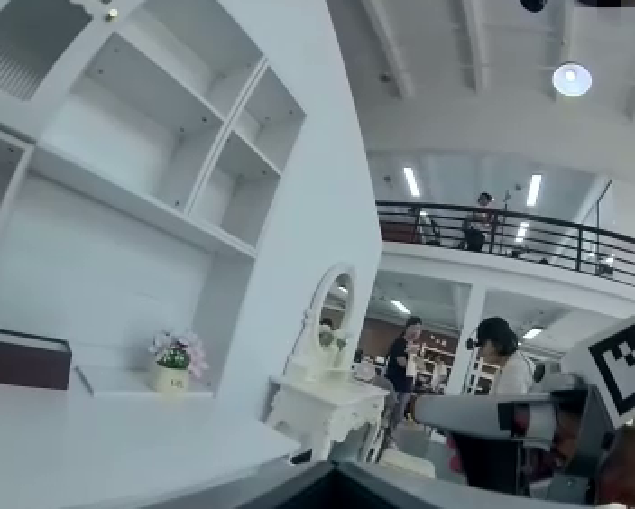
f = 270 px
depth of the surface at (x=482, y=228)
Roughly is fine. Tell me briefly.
4.3 m.
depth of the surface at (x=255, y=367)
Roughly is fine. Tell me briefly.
1.3 m.
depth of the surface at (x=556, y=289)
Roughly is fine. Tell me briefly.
3.1 m.
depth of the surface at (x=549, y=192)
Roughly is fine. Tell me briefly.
4.7 m.
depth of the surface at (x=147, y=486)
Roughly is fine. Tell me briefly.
0.3 m.
